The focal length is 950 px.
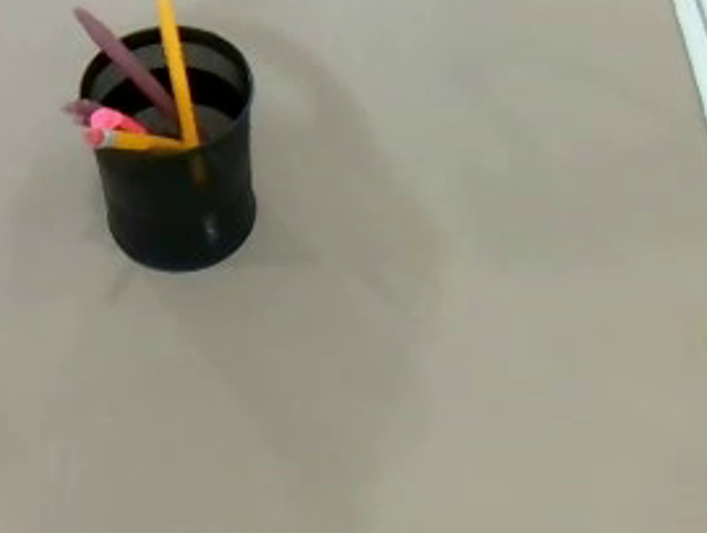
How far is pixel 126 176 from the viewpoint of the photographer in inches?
17.19

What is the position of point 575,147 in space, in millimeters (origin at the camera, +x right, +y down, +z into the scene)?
(135, -74, 568)

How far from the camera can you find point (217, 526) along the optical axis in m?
0.427

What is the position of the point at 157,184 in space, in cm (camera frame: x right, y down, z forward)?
(-9.1, -3.9, 43.5)

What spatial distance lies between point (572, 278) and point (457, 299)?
0.223 feet

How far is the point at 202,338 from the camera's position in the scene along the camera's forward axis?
479 mm

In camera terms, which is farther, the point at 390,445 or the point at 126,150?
the point at 390,445

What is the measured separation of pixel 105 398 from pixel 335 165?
0.188 m

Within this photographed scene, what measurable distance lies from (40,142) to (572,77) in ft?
1.102

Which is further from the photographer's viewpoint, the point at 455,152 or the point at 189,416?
the point at 455,152

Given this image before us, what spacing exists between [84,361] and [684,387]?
0.316 m

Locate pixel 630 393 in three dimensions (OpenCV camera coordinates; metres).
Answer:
(0.146, 0.064, 0.481)

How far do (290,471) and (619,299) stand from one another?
20.6 cm

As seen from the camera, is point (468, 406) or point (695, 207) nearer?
point (468, 406)

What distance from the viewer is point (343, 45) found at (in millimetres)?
597

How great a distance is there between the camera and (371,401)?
46.8 cm

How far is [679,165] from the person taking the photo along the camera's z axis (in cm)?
56.8

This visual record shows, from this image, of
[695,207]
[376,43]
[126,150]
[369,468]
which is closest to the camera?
[126,150]

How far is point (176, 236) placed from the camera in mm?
473

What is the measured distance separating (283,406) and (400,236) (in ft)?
0.394

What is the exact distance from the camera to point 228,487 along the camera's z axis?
1.435 feet

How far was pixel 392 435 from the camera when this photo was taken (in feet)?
1.503

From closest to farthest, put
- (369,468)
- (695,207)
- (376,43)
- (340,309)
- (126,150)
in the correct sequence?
(126,150)
(369,468)
(340,309)
(695,207)
(376,43)
